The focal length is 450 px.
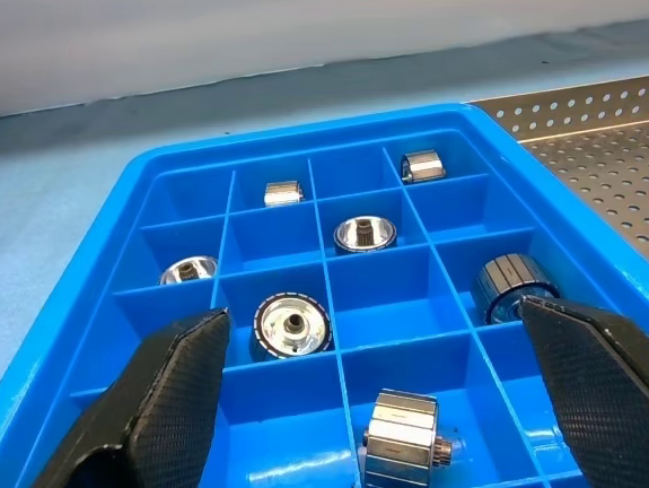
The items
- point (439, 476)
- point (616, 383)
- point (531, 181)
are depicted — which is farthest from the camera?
point (531, 181)

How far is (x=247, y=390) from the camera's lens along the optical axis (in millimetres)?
177

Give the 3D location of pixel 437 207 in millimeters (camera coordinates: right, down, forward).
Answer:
(68, -22, 266)

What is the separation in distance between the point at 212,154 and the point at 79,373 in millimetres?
168

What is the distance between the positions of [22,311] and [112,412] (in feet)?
1.04

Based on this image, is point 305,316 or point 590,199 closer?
point 305,316

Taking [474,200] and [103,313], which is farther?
[474,200]

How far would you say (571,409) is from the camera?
0.270 feet

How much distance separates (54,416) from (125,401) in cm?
11.3

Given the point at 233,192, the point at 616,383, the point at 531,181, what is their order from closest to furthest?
1. the point at 616,383
2. the point at 531,181
3. the point at 233,192

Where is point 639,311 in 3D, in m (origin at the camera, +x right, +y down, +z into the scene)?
(0.108, 0.023, 0.148)

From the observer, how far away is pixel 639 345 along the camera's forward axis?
0.228 ft

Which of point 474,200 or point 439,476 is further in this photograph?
point 474,200

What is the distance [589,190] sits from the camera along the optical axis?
327mm

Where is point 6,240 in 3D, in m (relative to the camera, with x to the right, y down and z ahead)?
(-0.287, -0.003, 0.401)

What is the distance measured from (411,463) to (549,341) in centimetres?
7.7

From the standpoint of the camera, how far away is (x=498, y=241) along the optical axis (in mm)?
215

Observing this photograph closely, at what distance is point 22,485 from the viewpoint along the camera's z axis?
0.13 meters

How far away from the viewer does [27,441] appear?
0.454 ft

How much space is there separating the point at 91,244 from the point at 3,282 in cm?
19.3

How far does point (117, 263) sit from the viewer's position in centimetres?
22.2

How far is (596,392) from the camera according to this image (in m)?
0.07

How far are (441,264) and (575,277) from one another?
2.18 inches
